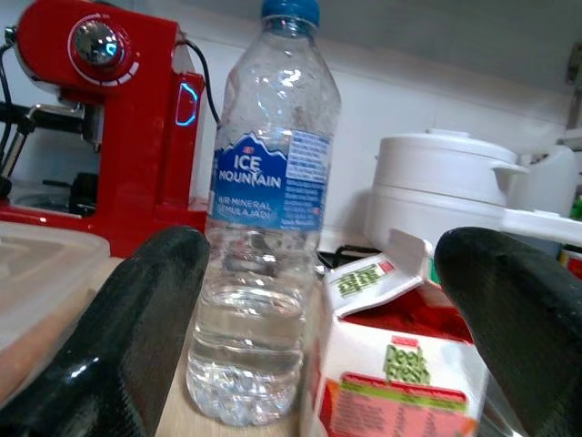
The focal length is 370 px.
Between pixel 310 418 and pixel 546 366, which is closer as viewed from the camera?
pixel 546 366

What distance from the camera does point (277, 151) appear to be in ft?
0.54

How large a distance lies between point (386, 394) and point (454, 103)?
73.1 centimetres

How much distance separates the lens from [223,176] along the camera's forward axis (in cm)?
17.4

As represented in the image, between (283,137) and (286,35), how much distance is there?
55mm

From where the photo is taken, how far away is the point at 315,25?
0.609ft

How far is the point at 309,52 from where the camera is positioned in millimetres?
181

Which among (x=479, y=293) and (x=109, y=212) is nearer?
(x=479, y=293)

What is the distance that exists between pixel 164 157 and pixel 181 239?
1.244 feet

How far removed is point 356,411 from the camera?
0.15 metres

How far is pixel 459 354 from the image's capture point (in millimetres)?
148

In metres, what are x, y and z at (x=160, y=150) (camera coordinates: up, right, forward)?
(0.074, -0.153, 0.427)

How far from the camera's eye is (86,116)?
18.86 inches

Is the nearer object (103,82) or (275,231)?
(275,231)

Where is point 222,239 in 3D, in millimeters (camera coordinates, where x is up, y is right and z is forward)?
(-12, -34, 179)

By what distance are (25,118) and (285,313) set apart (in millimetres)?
420

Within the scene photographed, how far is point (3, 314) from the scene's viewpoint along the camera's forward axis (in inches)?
5.85
